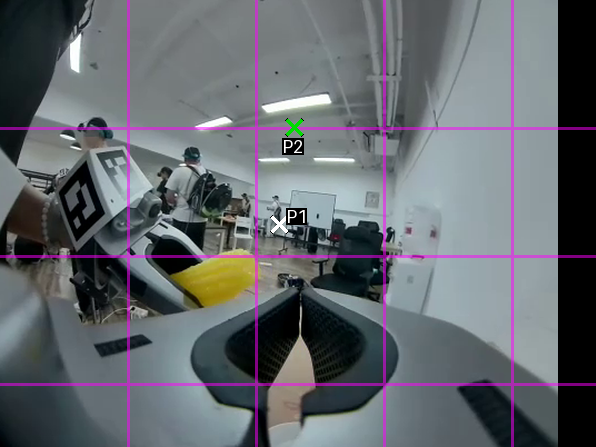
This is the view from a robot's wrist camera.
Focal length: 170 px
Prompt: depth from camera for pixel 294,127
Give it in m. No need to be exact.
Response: 4.0 metres.

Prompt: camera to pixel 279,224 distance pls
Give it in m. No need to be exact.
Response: 5.5 metres.

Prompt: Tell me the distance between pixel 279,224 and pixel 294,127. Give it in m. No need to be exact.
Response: 3.0 metres.

